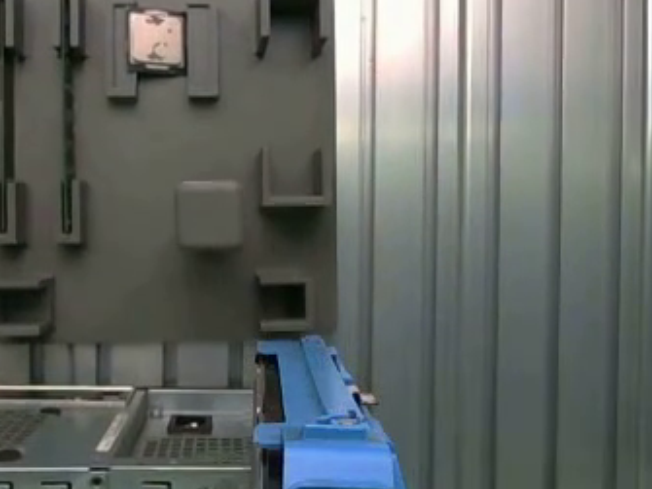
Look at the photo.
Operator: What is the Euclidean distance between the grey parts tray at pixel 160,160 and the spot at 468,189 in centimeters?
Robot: 18.9 cm.
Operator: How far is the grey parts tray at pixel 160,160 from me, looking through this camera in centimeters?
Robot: 44.9 cm.
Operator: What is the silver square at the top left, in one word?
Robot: Chip
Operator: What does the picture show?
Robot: It shows a grey tray of computer parts above an open metal case and a blue plastic part, against a ridged metal surface.
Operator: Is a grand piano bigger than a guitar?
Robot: Yes, a grand piano is much bigger than a guitar.
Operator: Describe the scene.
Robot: A dark grey panel with raised holders fills the upper left, holding a square silver chip and thin upright boards. Below it is part of a metal case with perforated areas, next to a bright blue plastic part. Ridged silvery metal covers the right side.
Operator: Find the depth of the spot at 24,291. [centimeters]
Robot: 41.8 cm.
